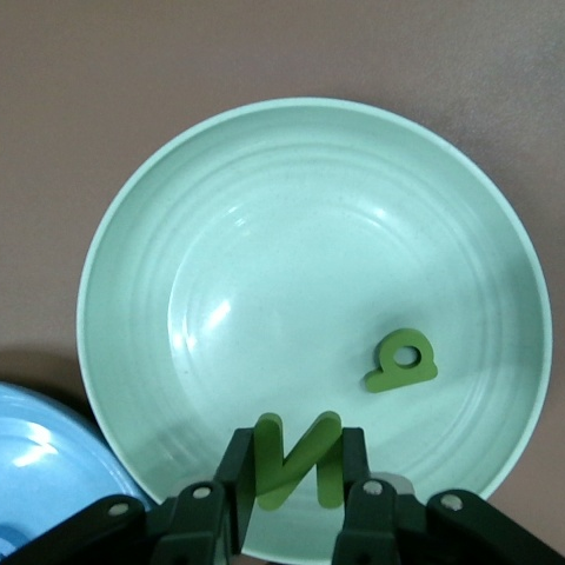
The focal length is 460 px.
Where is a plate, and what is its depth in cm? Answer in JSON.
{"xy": [296, 230], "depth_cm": 20.4}
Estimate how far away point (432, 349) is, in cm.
20.4
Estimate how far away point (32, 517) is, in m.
0.24
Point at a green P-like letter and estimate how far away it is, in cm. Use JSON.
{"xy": [392, 376], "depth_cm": 20.1}
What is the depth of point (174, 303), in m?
0.21
